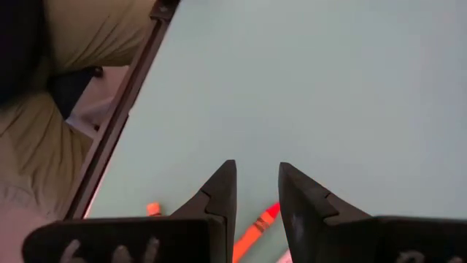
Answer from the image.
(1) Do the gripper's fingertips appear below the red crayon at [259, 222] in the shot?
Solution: No.
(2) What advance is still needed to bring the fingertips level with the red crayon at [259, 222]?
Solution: 1.0 inches along the approach axis.
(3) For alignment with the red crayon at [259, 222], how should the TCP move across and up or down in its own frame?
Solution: You'd move 0.2 inches to the right and 2.0 inches down.
